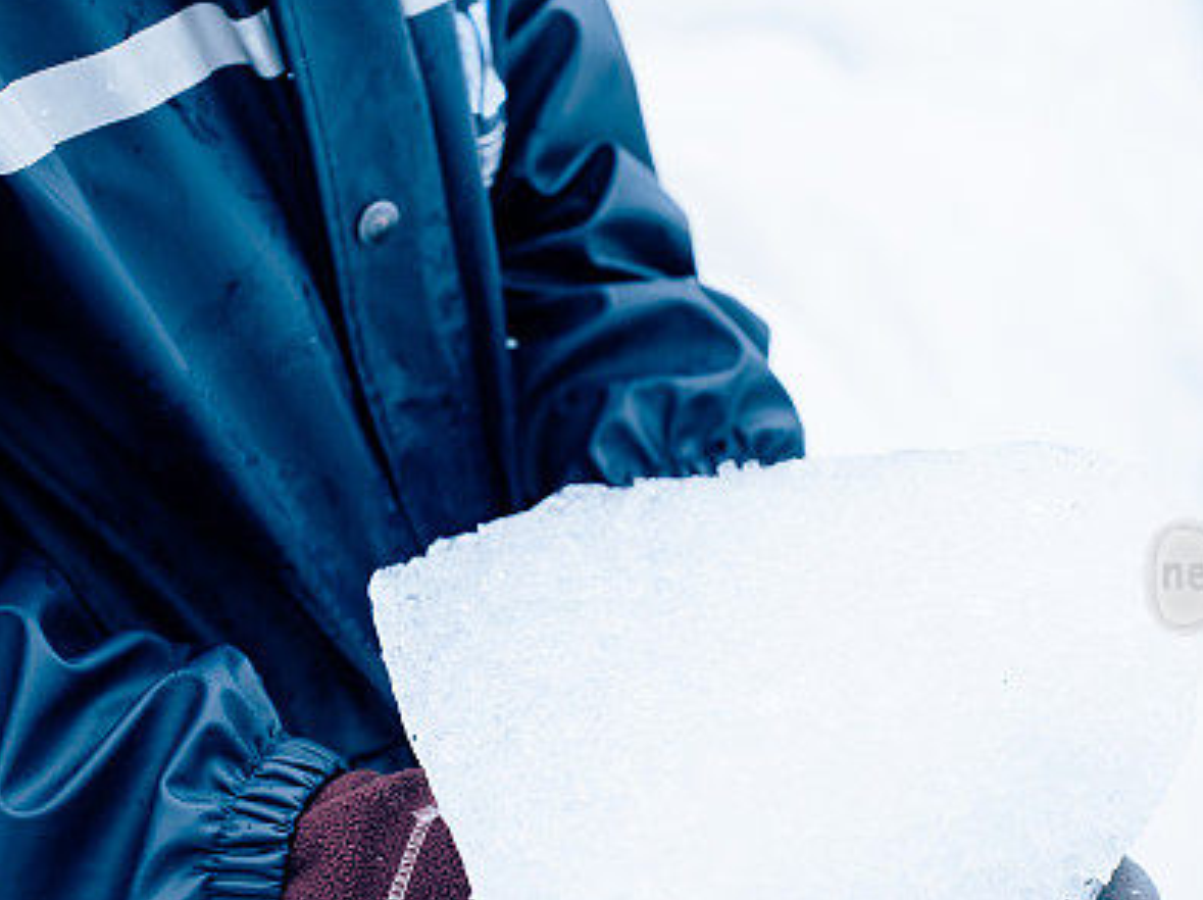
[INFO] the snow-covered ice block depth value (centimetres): 68
